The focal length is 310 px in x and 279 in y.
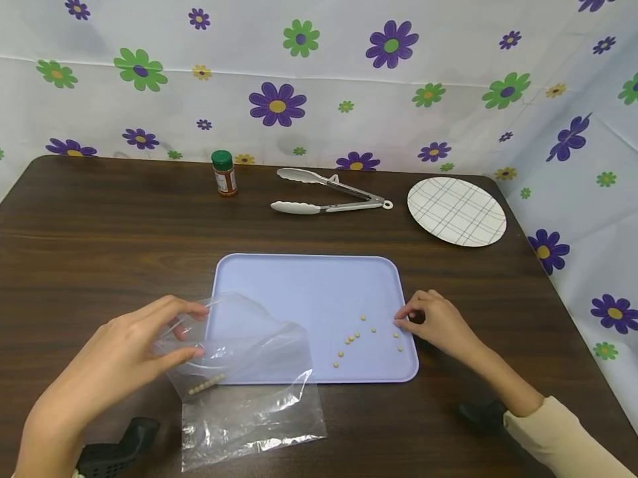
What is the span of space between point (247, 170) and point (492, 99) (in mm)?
482

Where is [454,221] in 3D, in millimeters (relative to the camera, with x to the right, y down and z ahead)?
(273, -40, 640)

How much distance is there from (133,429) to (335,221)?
45.1 centimetres

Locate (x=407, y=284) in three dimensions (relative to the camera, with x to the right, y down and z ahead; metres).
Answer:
(0.150, 0.085, 0.534)

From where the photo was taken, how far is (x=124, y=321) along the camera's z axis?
0.258 m

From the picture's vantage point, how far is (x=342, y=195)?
0.636m

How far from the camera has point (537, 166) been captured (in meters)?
0.638

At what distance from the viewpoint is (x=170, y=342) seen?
30.1 centimetres

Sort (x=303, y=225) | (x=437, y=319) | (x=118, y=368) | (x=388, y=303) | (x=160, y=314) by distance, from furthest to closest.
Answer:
1. (x=303, y=225)
2. (x=388, y=303)
3. (x=437, y=319)
4. (x=160, y=314)
5. (x=118, y=368)

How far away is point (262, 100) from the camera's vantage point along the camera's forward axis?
0.515 m

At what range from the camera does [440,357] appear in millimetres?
464

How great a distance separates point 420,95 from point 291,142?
0.818 feet

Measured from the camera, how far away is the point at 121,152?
613mm

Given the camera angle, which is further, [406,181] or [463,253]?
[406,181]

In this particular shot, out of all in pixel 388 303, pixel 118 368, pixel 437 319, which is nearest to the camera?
pixel 118 368

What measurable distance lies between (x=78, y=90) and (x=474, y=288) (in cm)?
75.5

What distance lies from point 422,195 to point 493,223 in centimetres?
15.1

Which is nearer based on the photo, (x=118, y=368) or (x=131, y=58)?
(x=118, y=368)

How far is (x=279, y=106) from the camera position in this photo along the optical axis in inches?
20.89

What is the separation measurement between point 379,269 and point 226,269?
10.01 inches

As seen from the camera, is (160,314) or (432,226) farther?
(432,226)

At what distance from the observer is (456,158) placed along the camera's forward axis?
0.688m

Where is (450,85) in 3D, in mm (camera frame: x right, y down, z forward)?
(218, -283, 526)
